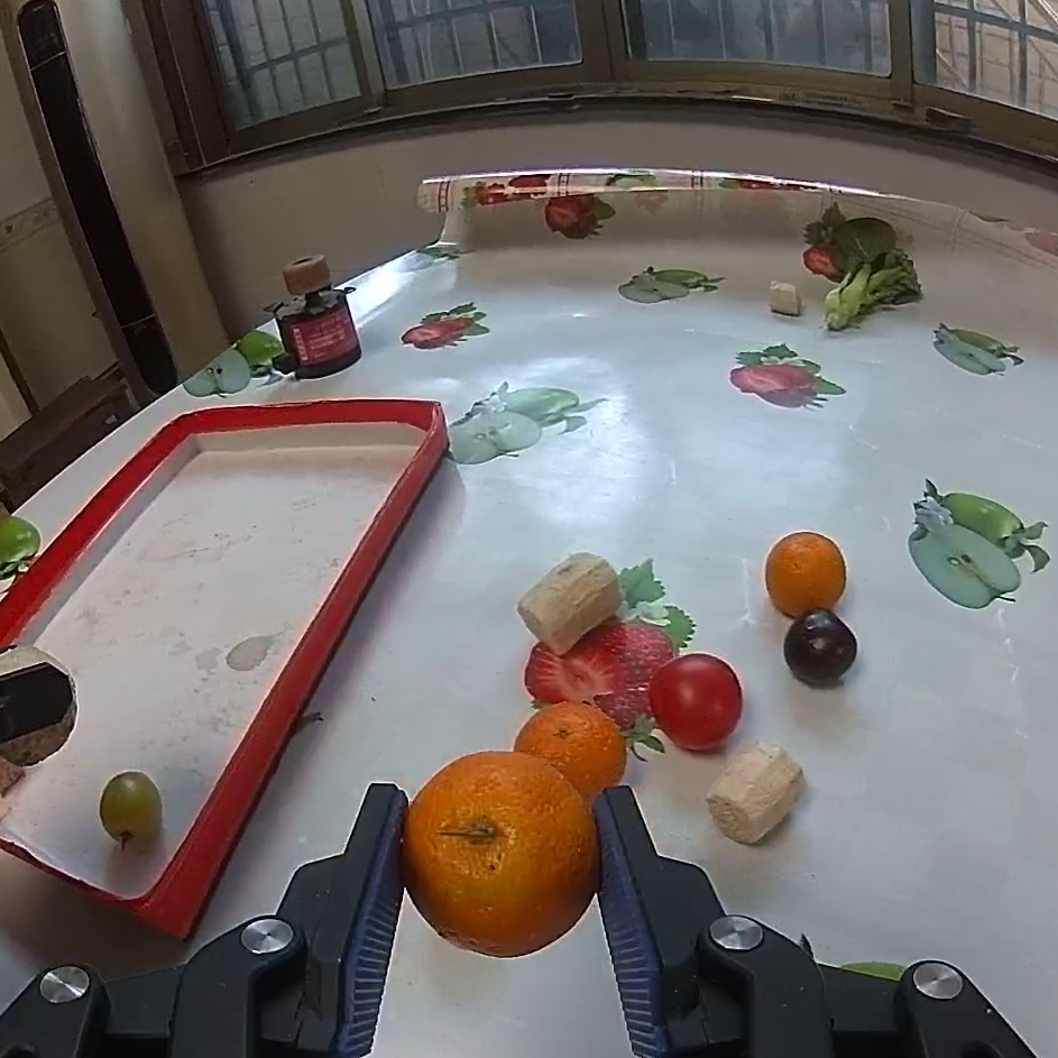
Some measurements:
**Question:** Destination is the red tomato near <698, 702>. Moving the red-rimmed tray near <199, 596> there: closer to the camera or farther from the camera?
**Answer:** closer

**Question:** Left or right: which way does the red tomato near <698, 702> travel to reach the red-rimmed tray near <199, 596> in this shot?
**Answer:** left

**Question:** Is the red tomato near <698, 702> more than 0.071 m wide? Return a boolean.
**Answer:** false

